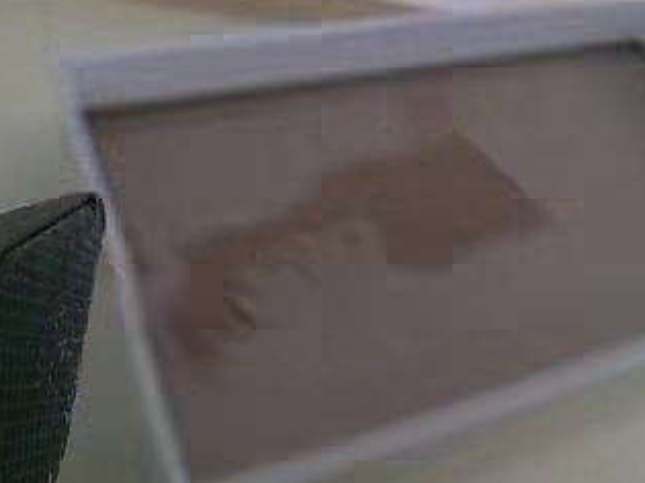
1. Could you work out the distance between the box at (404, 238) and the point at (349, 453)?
Roughly 5.4 centimeters in a straight line.
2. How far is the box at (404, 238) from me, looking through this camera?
18.6 centimeters, roughly.
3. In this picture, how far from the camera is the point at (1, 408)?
Maybe 7.1 centimeters.
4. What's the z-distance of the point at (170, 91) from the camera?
Somewhere near 18.6 centimeters.
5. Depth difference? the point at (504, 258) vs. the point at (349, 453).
3.8 centimeters behind.
